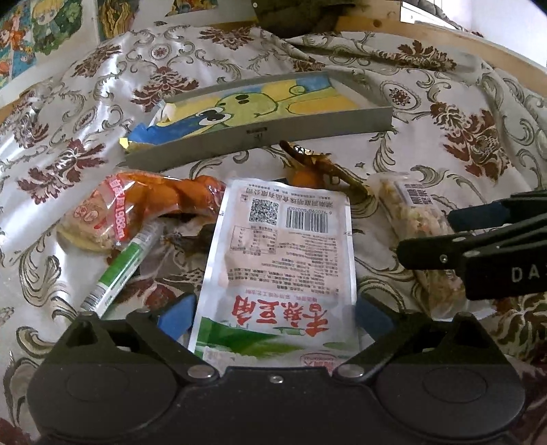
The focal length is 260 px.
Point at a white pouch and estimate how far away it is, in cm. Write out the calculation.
Location: (284, 260)
Edge pixels: (204, 275), (355, 275)
Span in pixels = 355 - 204 = 151 px
Actual span ~ 9.6 cm
Distance from the camera = focal length * actual span / span in pixels = 260 * 9.6 / 151 = 16.5 cm
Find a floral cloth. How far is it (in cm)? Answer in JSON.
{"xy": [444, 113], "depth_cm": 29.0}
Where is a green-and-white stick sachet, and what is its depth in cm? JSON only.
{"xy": [119, 270], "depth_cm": 15.7}
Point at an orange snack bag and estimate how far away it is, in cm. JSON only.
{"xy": [136, 209], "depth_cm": 19.3}
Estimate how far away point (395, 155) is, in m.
0.270
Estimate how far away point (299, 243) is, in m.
0.174
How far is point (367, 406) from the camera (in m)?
0.045
